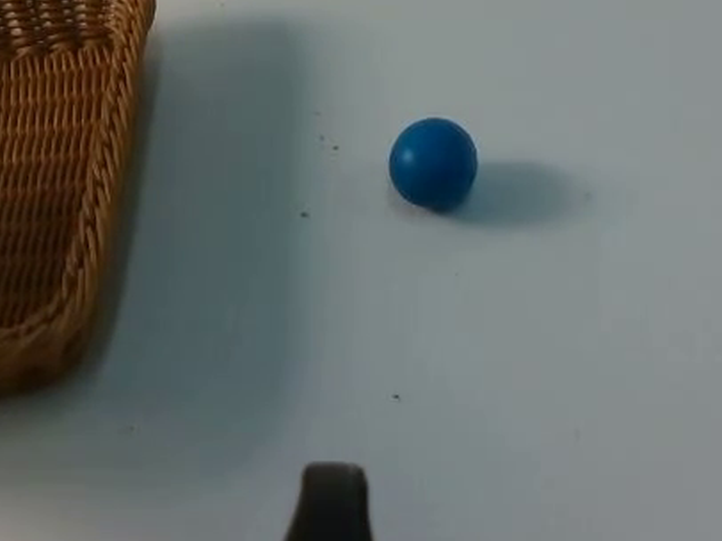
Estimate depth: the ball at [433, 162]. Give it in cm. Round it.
51

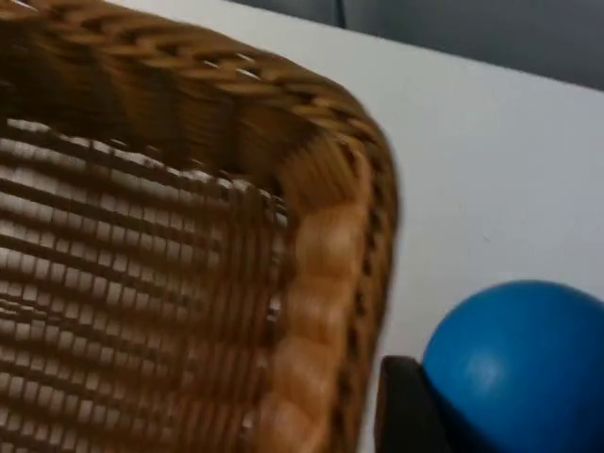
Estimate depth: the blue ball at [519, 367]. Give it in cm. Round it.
10

